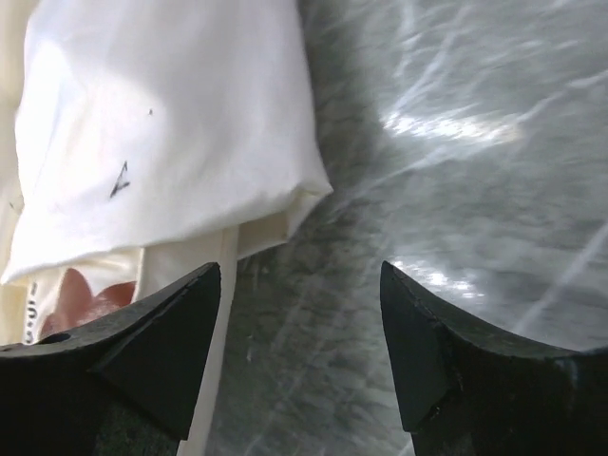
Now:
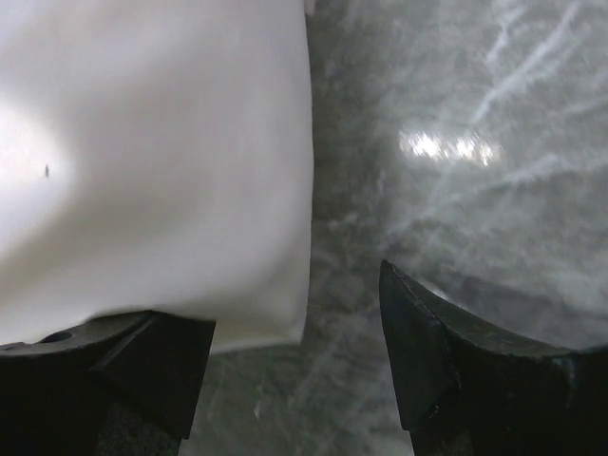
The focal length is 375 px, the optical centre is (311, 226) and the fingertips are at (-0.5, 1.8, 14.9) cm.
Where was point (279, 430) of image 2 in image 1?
[265, 370]
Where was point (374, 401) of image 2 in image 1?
[331, 341]
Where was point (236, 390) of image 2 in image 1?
[232, 341]
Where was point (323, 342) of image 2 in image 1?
[294, 298]
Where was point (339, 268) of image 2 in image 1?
[303, 239]
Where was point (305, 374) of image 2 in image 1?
[282, 324]
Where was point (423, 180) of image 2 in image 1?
[356, 168]
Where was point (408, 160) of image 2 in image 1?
[347, 152]
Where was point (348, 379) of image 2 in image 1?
[312, 326]
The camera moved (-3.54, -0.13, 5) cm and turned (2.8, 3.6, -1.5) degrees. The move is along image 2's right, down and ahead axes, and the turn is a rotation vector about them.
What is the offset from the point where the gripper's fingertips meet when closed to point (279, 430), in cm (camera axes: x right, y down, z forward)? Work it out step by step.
Match in image 1: (265, 370)
Lens distortion: small
With the camera's turn undone = (265, 370) rotated by (-2.8, -3.6, 1.5) degrees = (236, 391)
Disparity in x = 236 - 279 = -43 px
Pixels from centre = 236 - 311 = -75 px
Depth = (focal length * move right - pixels from centre * move ahead) / disparity = (375 * (-3.54) - (-75) * 5) / (-43) = (-1327.5 - (-375)) / (-43) = -952.5 / (-43) = 22.2 cm
Right of the camera ~ -1.9 cm
Down from the camera ~ 12.3 cm
From the fingertips = (right, down, depth) - fingertips = (-1.9, 12.3, 22.2) - (-0.5, 1.8, 14.9) = (-1.4, 10.5, 7.3) cm
Between the fingers? no
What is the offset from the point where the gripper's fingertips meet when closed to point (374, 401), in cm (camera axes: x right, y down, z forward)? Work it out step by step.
Match in image 1: (331, 341)
Lens distortion: small
With the camera's turn undone = (331, 341) rotated by (-2.8, -3.6, 1.5) degrees = (304, 361)
Disparity in x = 304 - 374 = -70 px
Pixels from centre = 304 - 311 = -7 px
Depth = (focal length * move right - pixels from centre * move ahead) / disparity = (375 * (-3.54) - (-7) * 5) / (-70) = (-1327.5 - (-35)) / (-70) = -1292.5 / (-70) = 18.5 cm
Right of the camera = (x - centre x) * depth / focal length = (374 - 311) * 18.5 / 375 = 3.1 cm
Down from the camera = (y - centre y) * depth / focal length = (401 - 226) * 18.5 / 375 = 8.6 cm
From the fingertips = (right, down, depth) - fingertips = (3.1, 8.6, 18.5) - (-0.5, 1.8, 14.9) = (3.6, 6.8, 3.6) cm
Between the fingers? no
